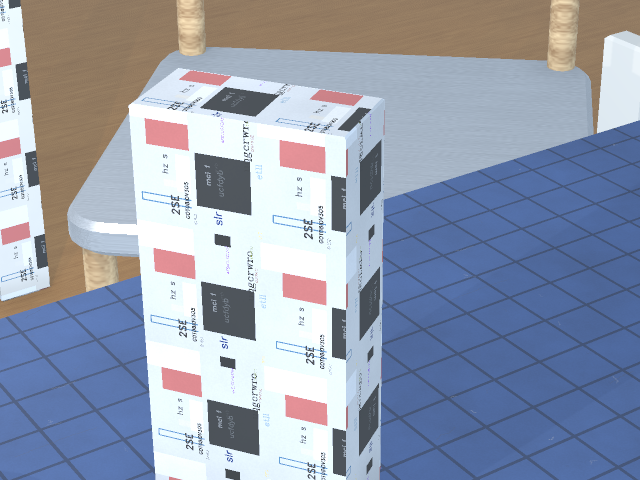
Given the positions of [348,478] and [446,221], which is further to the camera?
[446,221]

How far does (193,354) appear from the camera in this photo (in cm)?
60.9

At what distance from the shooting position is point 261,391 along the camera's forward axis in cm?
60.4

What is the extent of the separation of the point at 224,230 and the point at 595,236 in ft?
1.164

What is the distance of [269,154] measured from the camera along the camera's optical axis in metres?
0.553

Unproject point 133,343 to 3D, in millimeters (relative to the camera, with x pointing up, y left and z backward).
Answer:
(-53, 95, -774)

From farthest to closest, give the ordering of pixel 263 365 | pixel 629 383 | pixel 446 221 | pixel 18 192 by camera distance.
1. pixel 18 192
2. pixel 446 221
3. pixel 629 383
4. pixel 263 365

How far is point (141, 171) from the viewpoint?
1.899ft

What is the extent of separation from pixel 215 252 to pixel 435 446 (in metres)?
0.170

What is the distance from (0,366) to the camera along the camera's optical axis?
29.77 inches

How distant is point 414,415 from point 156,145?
0.214 meters

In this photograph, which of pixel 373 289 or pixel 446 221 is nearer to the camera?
pixel 373 289

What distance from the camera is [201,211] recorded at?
0.576m

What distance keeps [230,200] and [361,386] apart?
95 mm

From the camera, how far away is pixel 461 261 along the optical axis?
848 mm

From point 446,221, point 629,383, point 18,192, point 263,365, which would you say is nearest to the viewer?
point 263,365

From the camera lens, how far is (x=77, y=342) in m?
0.776

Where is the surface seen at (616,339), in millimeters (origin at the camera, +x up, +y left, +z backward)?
(-51, -151, -774)

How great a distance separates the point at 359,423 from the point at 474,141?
2.611 feet

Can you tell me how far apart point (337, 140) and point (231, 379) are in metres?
0.120

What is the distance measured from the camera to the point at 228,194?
568 mm

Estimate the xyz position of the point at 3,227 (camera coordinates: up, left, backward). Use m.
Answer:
(0.016, 0.415, -2.001)

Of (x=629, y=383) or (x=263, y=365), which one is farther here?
(x=629, y=383)
